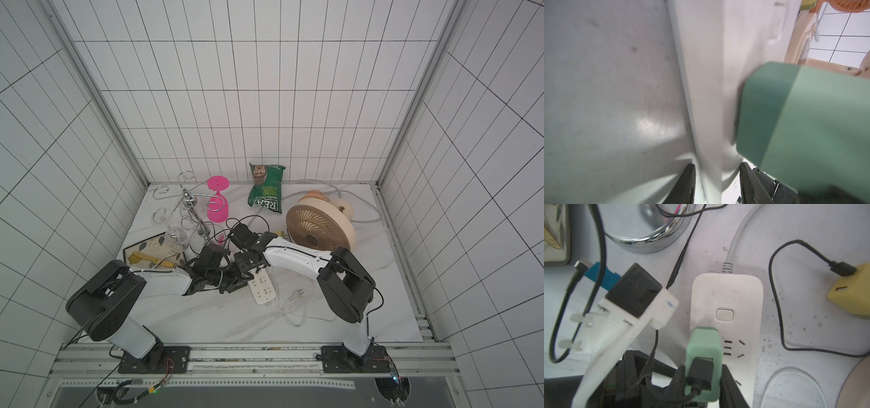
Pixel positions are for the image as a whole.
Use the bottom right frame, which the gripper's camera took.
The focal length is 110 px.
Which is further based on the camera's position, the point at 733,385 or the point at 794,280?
the point at 794,280

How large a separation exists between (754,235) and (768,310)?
3.67 inches

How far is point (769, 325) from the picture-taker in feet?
0.489

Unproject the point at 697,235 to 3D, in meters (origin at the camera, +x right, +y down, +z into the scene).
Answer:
(-0.009, -0.090, 0.156)

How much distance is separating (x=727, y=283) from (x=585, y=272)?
0.354 ft

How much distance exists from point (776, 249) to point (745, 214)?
0.058 m

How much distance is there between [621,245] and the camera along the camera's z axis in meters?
0.162

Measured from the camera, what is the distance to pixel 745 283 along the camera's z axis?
108 mm

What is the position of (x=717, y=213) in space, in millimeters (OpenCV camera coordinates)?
(18, -115, 153)

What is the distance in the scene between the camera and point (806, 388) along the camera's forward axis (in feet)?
0.479

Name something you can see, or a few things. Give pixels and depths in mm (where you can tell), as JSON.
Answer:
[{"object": "yellow adapter", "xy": [851, 292]}, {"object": "black cable", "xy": [700, 370]}, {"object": "pale green adapter", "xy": [703, 350], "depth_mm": 76}]

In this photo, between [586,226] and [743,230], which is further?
[586,226]

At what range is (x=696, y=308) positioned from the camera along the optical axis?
113 mm

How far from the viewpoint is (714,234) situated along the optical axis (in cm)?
15.3

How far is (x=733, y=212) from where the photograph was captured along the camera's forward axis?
150 millimetres

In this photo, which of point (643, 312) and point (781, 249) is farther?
point (781, 249)

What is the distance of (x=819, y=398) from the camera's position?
5.68 inches

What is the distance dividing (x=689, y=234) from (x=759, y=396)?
0.741 ft
